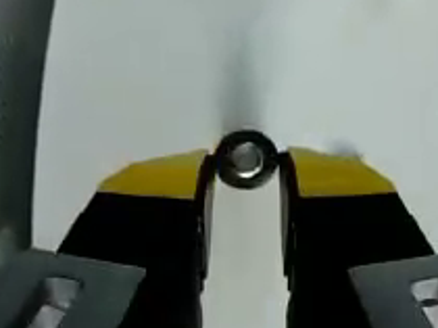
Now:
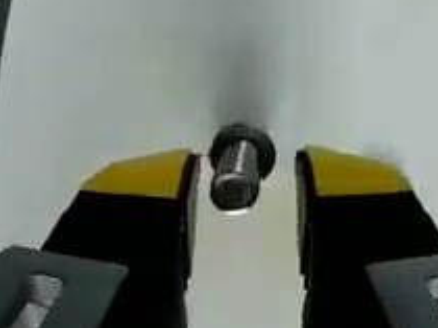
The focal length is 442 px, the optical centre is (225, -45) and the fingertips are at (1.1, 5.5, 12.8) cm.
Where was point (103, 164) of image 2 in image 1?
[122, 165]
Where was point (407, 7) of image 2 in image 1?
[358, 32]
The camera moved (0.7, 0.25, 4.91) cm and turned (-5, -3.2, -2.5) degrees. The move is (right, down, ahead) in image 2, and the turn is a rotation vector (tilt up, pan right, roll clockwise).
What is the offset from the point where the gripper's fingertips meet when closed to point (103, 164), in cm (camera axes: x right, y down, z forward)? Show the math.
In image 1: (122, 165)
Lens distortion: significant, but it mostly cancels in the depth
Corrected for the turn = (122, 165) rotated by (5, 3.2, 2.5) degrees = (143, 114)
Shift in y = 114 - 164 = -50 px
Pixels from centre = 114 - (-45) = 159 px
Depth = (focal length * move down - pixels from centre * move ahead) / shift = (442 * 0.25 - 159 * 4.91) / (-50) = (110.5 - 780.69) / (-50) = -670.19 / (-50) = 13.4 cm
Right of the camera: about -4.2 cm
Down from the camera: about 7.1 cm
From the fingertips = (right, down, depth) - fingertips = (-4.2, 7.1, 13.4) - (1.1, 5.5, 12.8) = (-5.3, 1.6, 0.6) cm
If I closed now, would that point be between the fingertips? no
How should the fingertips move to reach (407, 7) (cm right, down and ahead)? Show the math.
In image 1: (358, 32)
Lens distortion: too large to triangulate
Depth by eye: about 14.2 cm
Right of the camera: about 6.2 cm
Down from the camera: about 1.8 cm
From the fingertips = (right, down, depth) - fingertips = (6.2, 1.8, 14.2) - (1.1, 5.5, 12.8) = (5.1, -3.7, 1.4) cm
If I closed now, would that point be between the fingertips? no
